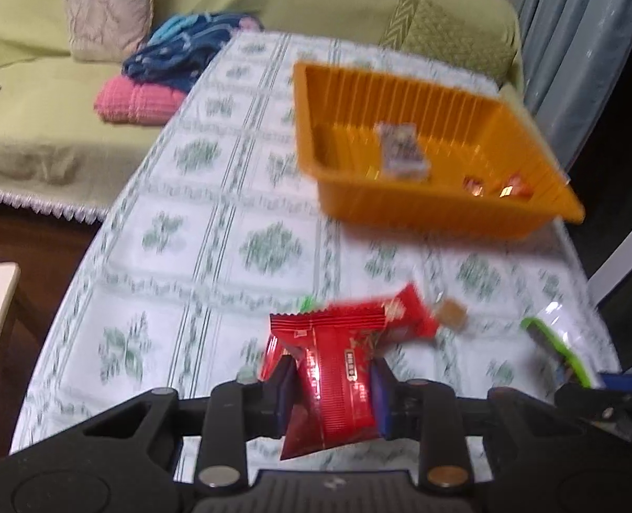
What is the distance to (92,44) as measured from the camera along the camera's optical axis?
3.658 feet

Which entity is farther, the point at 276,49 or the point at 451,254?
the point at 276,49

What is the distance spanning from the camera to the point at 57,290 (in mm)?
1055

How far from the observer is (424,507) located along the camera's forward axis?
0.164ft

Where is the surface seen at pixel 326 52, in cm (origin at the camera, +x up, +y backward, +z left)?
(33.6, -58.1, -1.5)

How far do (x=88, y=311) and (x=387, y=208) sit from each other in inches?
9.51

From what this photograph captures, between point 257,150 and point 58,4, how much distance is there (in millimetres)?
1563

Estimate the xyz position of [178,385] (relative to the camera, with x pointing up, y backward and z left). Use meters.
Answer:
(-0.079, -0.221, 0.086)

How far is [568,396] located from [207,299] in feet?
0.79

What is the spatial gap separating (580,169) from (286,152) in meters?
1.39

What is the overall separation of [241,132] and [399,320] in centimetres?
26.5

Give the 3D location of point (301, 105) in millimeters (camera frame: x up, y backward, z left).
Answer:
(133, -325, 14)

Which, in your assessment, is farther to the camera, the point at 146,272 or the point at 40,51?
the point at 40,51

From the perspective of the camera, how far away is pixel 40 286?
105.1 cm

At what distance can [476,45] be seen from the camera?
3.345ft

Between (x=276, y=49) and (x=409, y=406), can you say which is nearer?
(x=409, y=406)

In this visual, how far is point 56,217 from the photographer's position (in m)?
1.21

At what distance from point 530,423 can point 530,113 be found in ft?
4.45

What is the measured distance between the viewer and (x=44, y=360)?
0.666 feet

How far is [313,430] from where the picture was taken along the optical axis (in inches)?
5.27

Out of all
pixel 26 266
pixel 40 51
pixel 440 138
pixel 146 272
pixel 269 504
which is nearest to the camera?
pixel 269 504

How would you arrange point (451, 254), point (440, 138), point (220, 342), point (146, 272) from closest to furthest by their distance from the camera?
point (220, 342) → point (146, 272) → point (451, 254) → point (440, 138)

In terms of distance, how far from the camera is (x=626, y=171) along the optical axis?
3.513 ft
